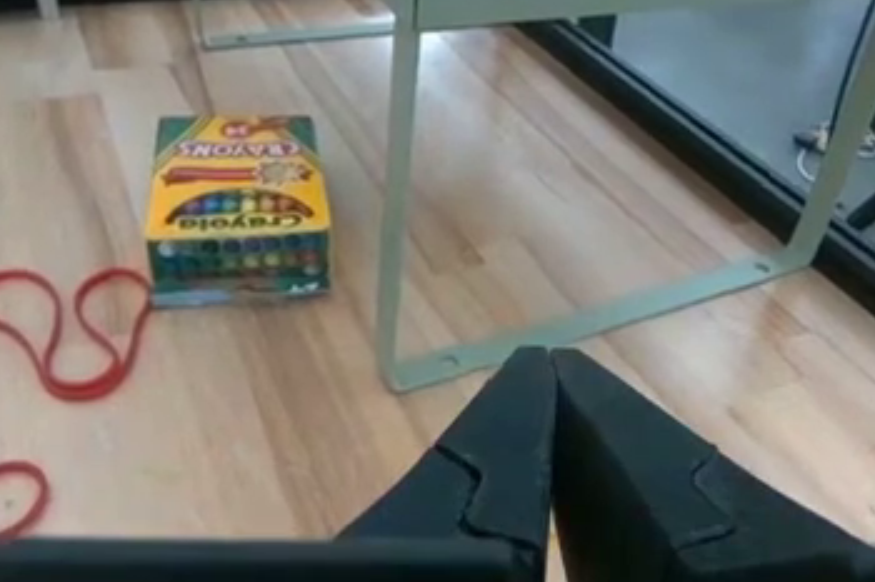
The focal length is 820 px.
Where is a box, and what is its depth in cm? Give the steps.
Pixel: (236, 218)
Edge pixels: (149, 213), (327, 204)
Size in pixels = √((327 − 149)² + (213 − 204)²) = 178 px
Physical size ≈ 7.1 cm
Distance = focal length × physical size ÷ size in pixels = 820 × 7.1 ÷ 178 = 32.7 cm
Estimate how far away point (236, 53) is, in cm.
51.8
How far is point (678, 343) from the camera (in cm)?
34.7
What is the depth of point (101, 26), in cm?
52.6
